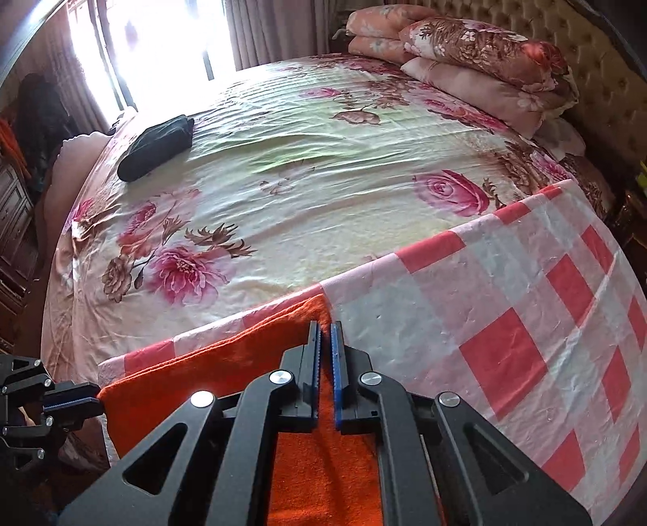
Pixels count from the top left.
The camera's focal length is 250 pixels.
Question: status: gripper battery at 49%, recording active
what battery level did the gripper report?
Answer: 49%

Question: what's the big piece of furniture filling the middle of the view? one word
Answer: Bed

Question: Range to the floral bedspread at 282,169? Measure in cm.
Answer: 44.3 cm

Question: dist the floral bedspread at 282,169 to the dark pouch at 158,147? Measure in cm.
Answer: 39.2 cm

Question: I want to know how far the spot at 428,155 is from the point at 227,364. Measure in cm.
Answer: 50.7 cm

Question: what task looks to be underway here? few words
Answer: Handling or folding a cloth

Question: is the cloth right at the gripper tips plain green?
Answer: No, the cloth at the gripper tips is orange.

